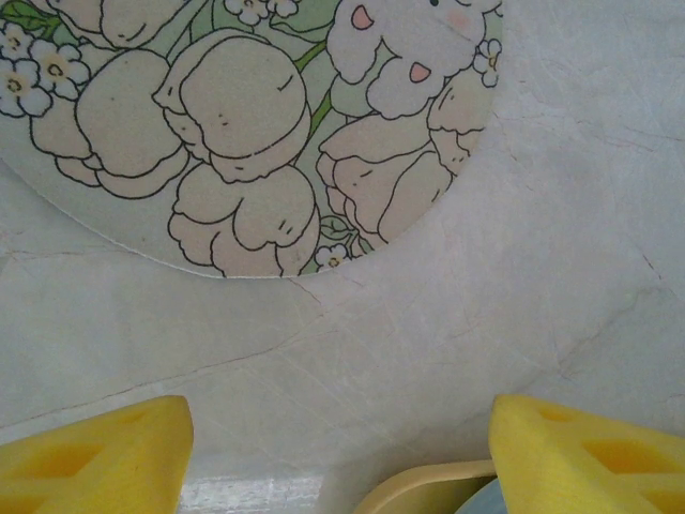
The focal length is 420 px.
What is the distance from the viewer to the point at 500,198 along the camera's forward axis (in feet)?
0.553

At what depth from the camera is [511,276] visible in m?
0.175

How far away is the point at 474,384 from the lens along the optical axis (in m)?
0.176

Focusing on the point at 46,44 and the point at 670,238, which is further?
the point at 670,238

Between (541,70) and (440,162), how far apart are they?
5.9cm

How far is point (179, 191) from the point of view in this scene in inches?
5.26

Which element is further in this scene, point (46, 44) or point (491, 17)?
point (491, 17)

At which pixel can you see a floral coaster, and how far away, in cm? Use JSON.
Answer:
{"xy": [247, 130], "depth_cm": 13.7}

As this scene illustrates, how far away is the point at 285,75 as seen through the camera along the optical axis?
13.8 cm

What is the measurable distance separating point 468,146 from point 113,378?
149 millimetres

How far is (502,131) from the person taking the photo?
16.5cm

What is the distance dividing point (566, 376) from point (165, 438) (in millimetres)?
177

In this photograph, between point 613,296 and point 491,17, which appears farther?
point 613,296

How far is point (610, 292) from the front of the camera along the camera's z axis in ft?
0.629

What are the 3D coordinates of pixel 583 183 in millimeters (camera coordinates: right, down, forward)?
(107, -32, 180)

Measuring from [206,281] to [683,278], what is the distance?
223 millimetres

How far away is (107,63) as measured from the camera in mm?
123

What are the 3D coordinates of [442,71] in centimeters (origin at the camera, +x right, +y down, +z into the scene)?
(3.9, -6.9, 15.4)
